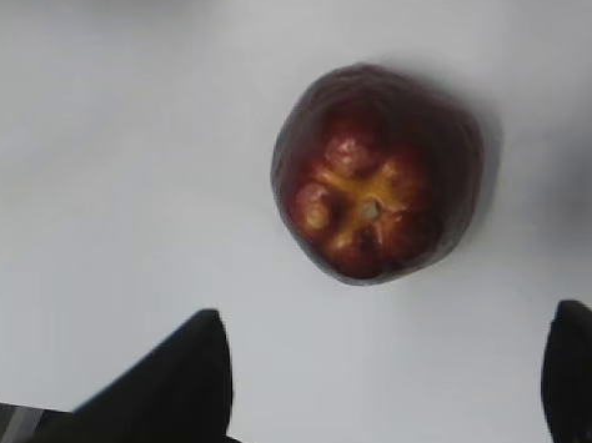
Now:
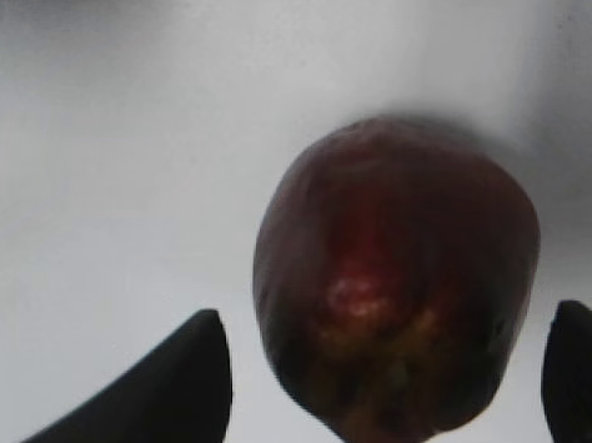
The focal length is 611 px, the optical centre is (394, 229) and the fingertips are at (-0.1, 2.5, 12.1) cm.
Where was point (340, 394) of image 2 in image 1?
[329, 222]
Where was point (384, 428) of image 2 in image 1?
[358, 250]
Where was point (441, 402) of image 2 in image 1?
[398, 235]
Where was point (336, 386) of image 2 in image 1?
[327, 215]
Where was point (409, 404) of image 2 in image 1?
[377, 234]
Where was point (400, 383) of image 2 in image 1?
[371, 217]
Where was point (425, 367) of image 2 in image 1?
[388, 206]
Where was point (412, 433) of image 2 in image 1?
[378, 256]
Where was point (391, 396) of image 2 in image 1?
[365, 225]
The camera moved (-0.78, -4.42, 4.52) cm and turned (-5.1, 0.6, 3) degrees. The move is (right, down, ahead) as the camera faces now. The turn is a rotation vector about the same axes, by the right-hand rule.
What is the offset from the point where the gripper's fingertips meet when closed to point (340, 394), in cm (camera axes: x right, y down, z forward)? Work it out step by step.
Same point in image 1: (329, 222)
Lens distortion: small
With the camera's turn undone = (329, 222) rotated by (5.1, -0.6, -3) degrees = (320, 171)
Shift in y = 171 - 394 = -223 px
Pixels from centre = 171 - 229 = -58 px
Depth = (focal length × move down - pixels from centre × move ahead) / shift = (611 × (-4.42) - (-58) × 4.52) / (-223) = (-2700.62 - (-262.16)) / (-223) = -2438.46 / (-223) = 10.9 cm
Right of the camera = (x - centre x) × depth / focal length = (340 - 394) × 10.9 / 611 = -1.0 cm
Down from the camera = (y - centre y) × depth / focal length = (394 - 229) × 10.9 / 611 = 2.9 cm
From the fingertips = (right, down, depth) - fingertips = (-1.0, 2.9, 10.9) - (-0.1, 2.5, 12.1) = (-0.9, 0.4, -1.2) cm
Between the fingers? yes
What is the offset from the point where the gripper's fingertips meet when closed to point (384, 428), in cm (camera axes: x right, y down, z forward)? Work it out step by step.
Same point in image 1: (358, 250)
Lens distortion: small
With the camera's turn undone = (358, 250) rotated by (5.1, -0.6, -3) degrees = (351, 198)
Shift in y = 198 - 428 = -230 px
Pixels from centre = 198 - 229 = -31 px
Depth = (focal length × move down - pixels from centre × move ahead) / shift = (611 × (-4.42) - (-31) × 4.52) / (-230) = (-2700.62 - (-140.12)) / (-230) = -2560.5 / (-230) = 11.1 cm
Right of the camera = (x - centre x) × depth / focal length = (384 - 394) × 11.1 / 611 = -0.2 cm
Down from the camera = (y - centre y) × depth / focal length = (428 - 229) × 11.1 / 611 = 3.6 cm
From the fingertips = (right, down, depth) - fingertips = (-0.2, 3.6, 11.1) - (-0.1, 2.5, 12.1) = (-0.1, 1.1, -1.0) cm
Between the fingers? yes
